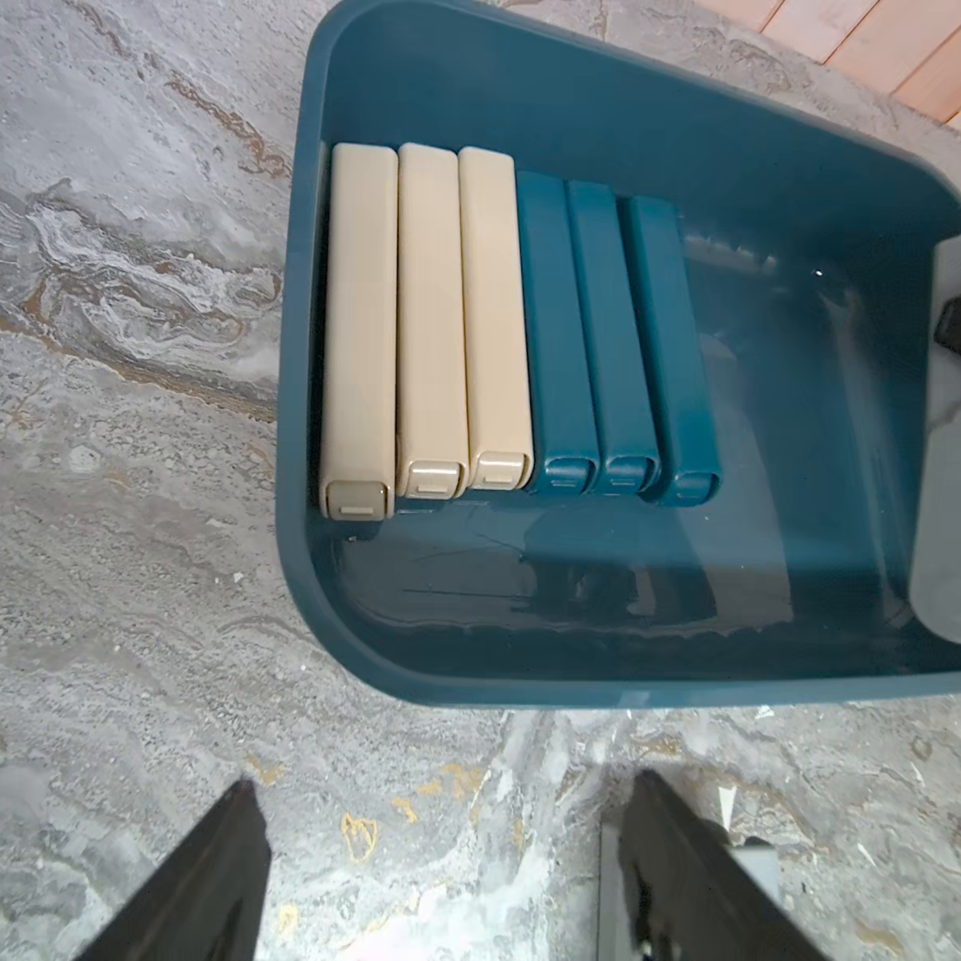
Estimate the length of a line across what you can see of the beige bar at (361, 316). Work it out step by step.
Physical span ~ 13.9 cm
Opposite edges: (356, 519), (366, 145)
Span in pixels = sqrt((366 - 356)**2 + (519 - 145)**2) = 374 px
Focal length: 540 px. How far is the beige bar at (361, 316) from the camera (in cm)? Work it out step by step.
Depth = focal length * physical span / span in pixels = 540 * 13.9 / 374 = 20.1 cm
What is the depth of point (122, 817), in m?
0.179
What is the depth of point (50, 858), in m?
0.171
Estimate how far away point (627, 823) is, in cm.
9.7
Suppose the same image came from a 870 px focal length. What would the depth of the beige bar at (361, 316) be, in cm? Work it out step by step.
Depth = focal length * physical span / span in pixels = 870 * 13.9 / 374 = 32.3 cm
